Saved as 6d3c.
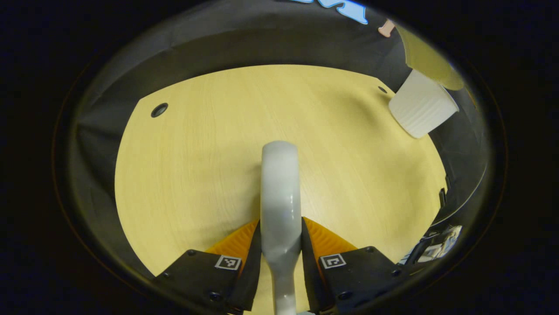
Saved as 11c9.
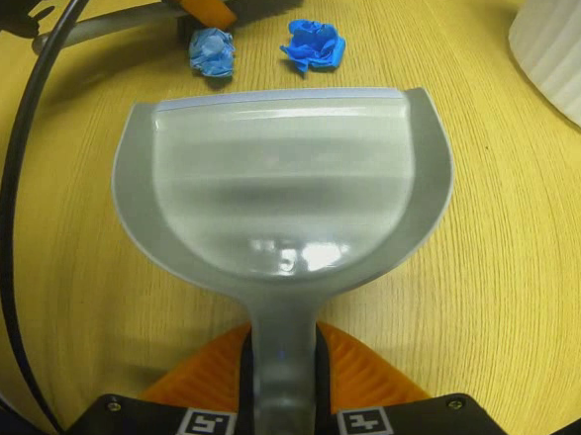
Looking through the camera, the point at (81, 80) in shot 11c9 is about 207 millimetres away.
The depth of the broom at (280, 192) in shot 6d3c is 127 millimetres.
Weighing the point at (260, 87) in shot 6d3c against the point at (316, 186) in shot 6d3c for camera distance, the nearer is the point at (316, 186) in shot 6d3c.
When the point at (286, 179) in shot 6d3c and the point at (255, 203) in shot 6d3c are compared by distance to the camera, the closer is the point at (286, 179) in shot 6d3c.
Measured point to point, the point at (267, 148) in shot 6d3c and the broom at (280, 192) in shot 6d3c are 56 millimetres apart.
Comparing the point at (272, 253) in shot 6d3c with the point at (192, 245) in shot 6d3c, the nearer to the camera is the point at (272, 253) in shot 6d3c.
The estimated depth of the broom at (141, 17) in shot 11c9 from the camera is 164 millimetres.
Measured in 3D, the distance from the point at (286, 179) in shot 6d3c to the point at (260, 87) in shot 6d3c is 281 millimetres.
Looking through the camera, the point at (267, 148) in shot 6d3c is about 151 millimetres away.
